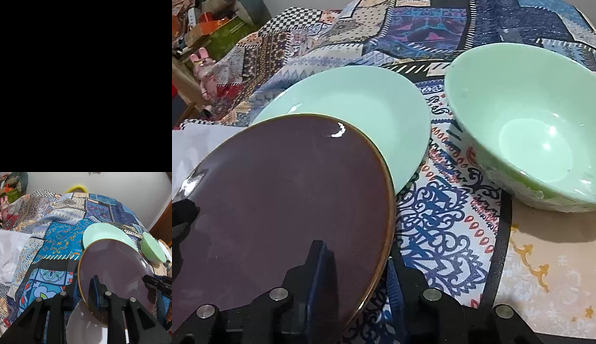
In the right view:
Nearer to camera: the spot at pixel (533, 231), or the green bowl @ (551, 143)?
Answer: The spot at pixel (533, 231)
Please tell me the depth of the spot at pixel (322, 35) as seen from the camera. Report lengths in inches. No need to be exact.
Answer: Approx. 23 inches
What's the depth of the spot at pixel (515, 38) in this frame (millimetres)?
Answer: Approx. 329 millimetres
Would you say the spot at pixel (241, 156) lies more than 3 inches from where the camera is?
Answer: Yes
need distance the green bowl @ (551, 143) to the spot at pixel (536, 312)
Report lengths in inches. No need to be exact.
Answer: Approx. 5 inches
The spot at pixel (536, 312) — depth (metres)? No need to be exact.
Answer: Approx. 0.09 metres
